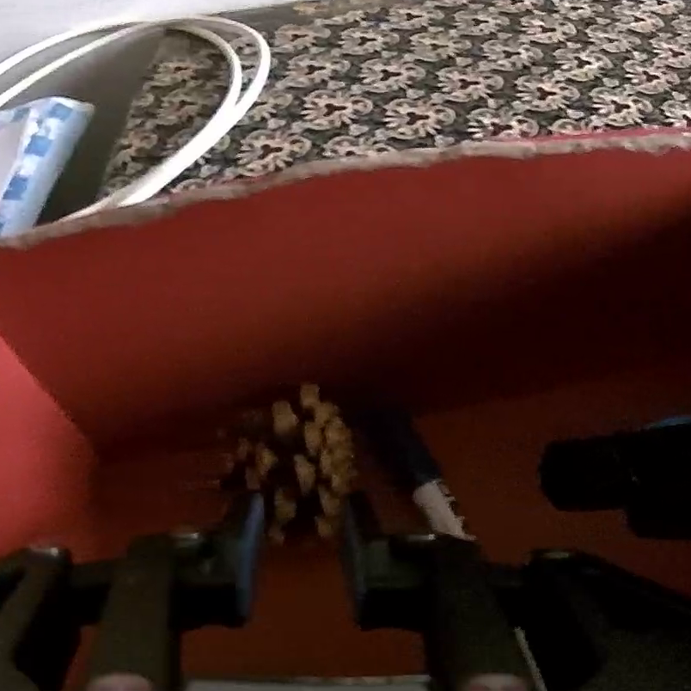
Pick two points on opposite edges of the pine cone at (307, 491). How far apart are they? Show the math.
Actual span: about 4.4 cm
Edges: (263, 410), (332, 537)
Apparent span = sqrt((332 - 263)^2 + (537 - 410)^2) = 145 px
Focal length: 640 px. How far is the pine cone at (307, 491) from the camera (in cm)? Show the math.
Depth = focal length * actual span / apparent span = 640 * 4.4 / 145 = 19.4 cm
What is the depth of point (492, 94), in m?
0.353
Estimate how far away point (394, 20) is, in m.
0.414
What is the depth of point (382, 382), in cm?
21.5
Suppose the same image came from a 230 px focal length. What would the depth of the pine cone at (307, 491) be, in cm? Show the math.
Depth = focal length * actual span / apparent span = 230 * 4.4 / 145 = 7.0 cm
